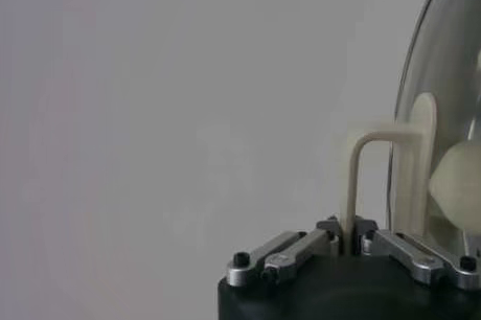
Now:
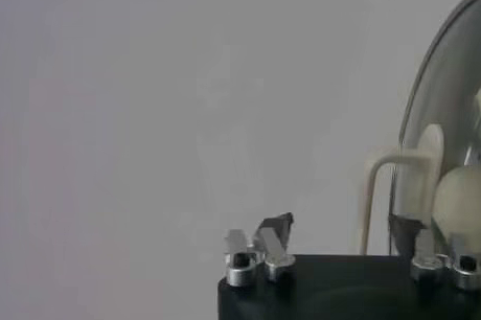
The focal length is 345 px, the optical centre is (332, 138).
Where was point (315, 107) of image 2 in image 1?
[306, 84]
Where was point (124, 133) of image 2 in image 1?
[106, 121]
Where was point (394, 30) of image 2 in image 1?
out of view
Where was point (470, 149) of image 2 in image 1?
[473, 121]
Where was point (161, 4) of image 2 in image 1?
out of view
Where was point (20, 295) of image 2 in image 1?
[15, 292]
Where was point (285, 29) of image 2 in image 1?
[270, 1]
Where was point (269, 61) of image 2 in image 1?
[254, 36]
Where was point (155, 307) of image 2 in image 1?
[153, 299]
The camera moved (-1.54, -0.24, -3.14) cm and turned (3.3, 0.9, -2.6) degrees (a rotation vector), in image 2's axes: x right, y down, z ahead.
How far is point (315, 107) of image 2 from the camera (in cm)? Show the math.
Same point in image 1: (306, 84)
Lens distortion: small
Without the rotation = (306, 84) rotated by (-3.3, -0.9, 2.6) degrees = (303, 103)
Shift in x = 303 - 315 = -12 px
Pixels from centre = 303 - 332 = -29 px
Depth = (focal length * move right - pixels from centre * move ahead) / shift = (345 * (-1.54) - (-29) * (-3.14)) / (-12) = (-531.3 - 91.06) / (-12) = -622.36 / (-12) = 51.9 cm
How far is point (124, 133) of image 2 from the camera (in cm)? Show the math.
Same point in image 1: (106, 121)
Lens distortion: small
Without the rotation = (106, 121) rotated by (-3.3, -0.9, 2.6) degrees = (99, 130)
Shift in x = 99 - 124 = -25 px
Pixels from centre = 99 - 332 = -233 px
Depth = (focal length * move right - pixels from centre * move ahead) / shift = (345 * (-1.54) - (-233) * (-3.14)) / (-25) = (-531.3 - 731.62) / (-25) = -1262.92 / (-25) = 50.5 cm
